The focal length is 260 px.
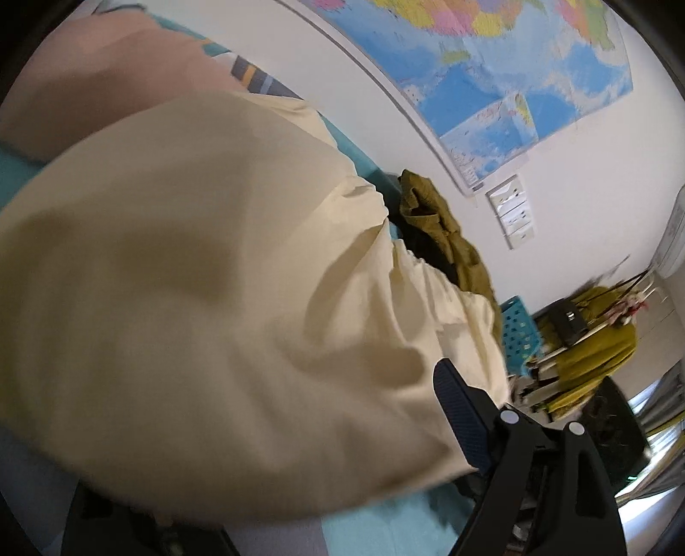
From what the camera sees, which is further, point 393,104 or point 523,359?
point 523,359

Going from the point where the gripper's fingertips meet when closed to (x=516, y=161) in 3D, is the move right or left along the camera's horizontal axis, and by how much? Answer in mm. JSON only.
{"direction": "right", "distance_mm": 339}

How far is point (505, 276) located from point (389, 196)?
0.54 metres

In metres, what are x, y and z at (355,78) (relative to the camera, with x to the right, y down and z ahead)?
(0.018, -0.287, 0.265)

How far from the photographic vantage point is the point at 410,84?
0.895ft

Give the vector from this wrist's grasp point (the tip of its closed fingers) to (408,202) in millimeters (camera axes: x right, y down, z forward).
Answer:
(98, -167, 232)

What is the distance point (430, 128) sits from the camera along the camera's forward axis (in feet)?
1.09

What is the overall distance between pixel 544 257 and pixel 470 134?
0.55m

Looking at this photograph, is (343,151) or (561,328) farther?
(561,328)

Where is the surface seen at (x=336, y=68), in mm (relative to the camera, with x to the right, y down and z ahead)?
(-7, -293, 250)

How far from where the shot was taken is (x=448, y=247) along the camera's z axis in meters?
0.38

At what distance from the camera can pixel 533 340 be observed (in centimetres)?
73.9

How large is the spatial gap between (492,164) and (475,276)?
0.22 m

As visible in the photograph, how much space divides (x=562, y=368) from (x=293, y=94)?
52.91 inches

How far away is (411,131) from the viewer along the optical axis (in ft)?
1.11

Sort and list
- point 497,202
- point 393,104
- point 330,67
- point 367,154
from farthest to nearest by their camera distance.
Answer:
point 497,202 → point 367,154 → point 393,104 → point 330,67

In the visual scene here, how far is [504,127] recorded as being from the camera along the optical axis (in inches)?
12.69

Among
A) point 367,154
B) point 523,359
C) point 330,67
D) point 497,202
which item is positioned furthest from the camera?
point 523,359

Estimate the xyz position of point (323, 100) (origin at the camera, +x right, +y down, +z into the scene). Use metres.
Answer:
(-0.026, -0.263, 0.289)

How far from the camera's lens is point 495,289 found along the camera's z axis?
0.77 m

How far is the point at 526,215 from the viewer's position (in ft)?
1.62

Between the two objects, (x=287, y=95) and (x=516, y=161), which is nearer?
(x=287, y=95)

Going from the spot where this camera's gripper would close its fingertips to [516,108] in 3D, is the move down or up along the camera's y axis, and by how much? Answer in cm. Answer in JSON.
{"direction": "up", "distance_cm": 34.7}

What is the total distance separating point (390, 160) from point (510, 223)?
35.1 cm

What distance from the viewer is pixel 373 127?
0.33m

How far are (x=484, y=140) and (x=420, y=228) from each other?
0.703 feet

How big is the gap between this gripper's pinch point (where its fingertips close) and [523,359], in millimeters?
913
